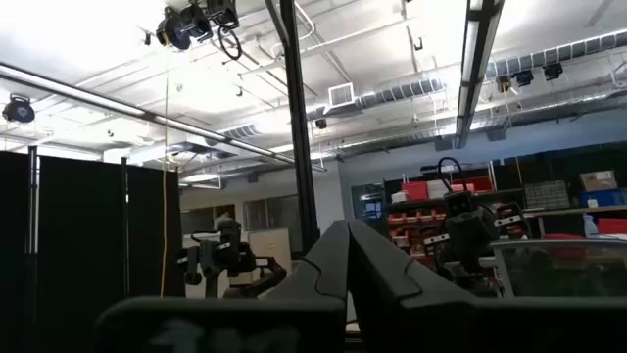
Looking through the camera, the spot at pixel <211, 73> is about 334 centimetres away.
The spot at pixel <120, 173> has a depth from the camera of 224 centimetres.
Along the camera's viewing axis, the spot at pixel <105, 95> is 343 centimetres out.
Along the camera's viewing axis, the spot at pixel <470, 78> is 331 centimetres out.
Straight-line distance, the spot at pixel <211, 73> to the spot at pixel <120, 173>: 156 centimetres.
